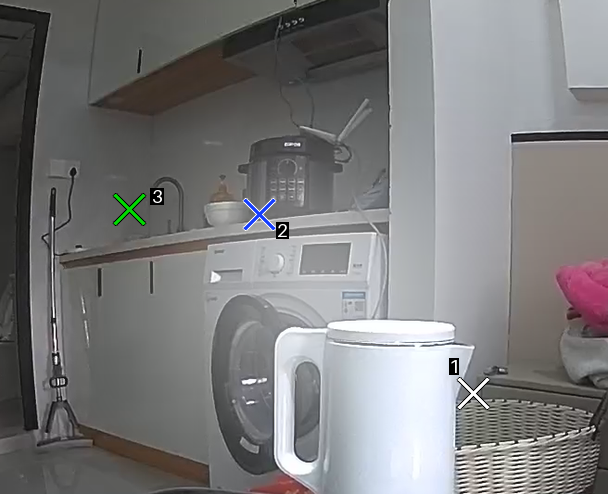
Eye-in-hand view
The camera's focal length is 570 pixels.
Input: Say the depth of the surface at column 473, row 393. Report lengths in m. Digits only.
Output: 1.41
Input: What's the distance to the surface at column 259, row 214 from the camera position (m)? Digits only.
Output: 1.74
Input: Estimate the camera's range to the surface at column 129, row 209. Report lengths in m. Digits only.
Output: 2.90
